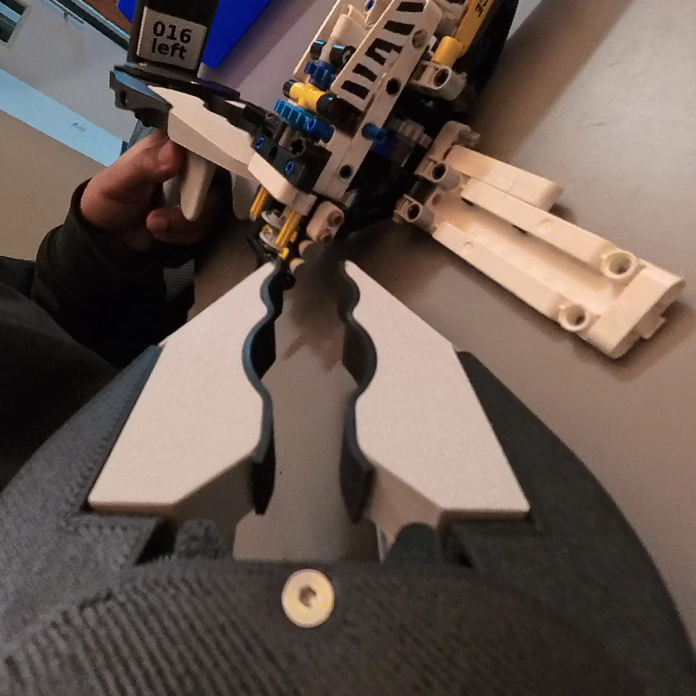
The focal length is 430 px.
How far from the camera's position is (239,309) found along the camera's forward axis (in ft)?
0.340

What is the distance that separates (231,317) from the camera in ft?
0.331

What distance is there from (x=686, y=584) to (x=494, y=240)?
9.9cm

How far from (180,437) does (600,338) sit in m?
0.105

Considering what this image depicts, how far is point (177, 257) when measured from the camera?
299mm

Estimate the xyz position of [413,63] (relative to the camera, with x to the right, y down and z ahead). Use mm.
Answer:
(21, -96, 135)

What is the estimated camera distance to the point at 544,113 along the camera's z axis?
155 mm

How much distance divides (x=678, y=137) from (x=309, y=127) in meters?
0.108

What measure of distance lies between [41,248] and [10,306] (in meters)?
0.058

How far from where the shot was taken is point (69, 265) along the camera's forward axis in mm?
281

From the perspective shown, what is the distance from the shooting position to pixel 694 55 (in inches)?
4.99

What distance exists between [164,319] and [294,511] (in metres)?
0.216

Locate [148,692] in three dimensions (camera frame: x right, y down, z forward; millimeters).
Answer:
(-20, 34, 45)

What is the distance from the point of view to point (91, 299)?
11.68 inches

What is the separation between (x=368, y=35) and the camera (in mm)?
128

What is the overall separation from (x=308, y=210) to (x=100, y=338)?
25.3cm

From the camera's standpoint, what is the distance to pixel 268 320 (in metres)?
0.101

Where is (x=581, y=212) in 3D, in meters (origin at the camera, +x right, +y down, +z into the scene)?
(0.072, -0.044, 0.137)
